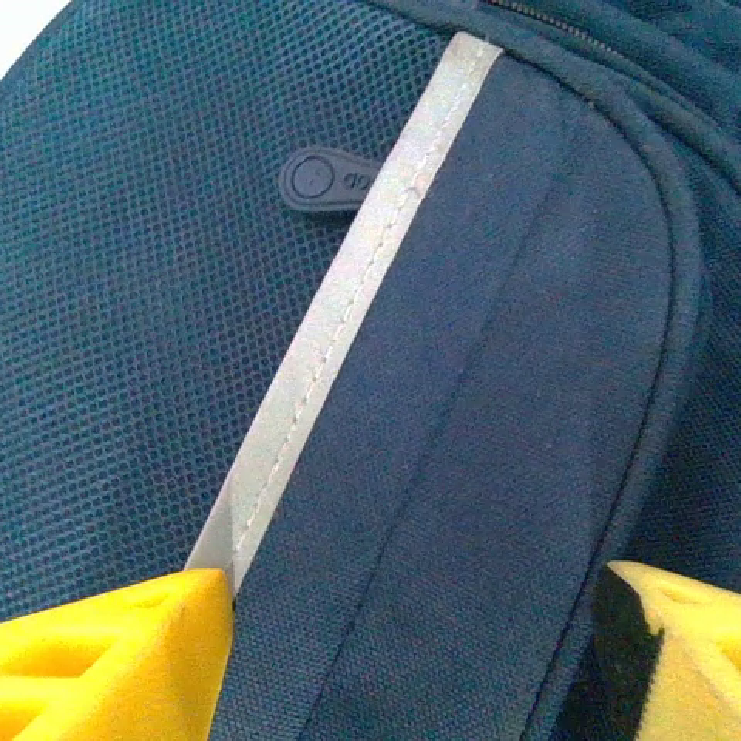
- Which side of the image is free of the backpack at pixel [598, 338], left or right? Format: JSON
- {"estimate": "left"}
- To lose sight of the backpack at pixel [598, 338] as quickly as possible by panning, which way should the camera go, right or left? Format: JSON
- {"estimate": "left"}
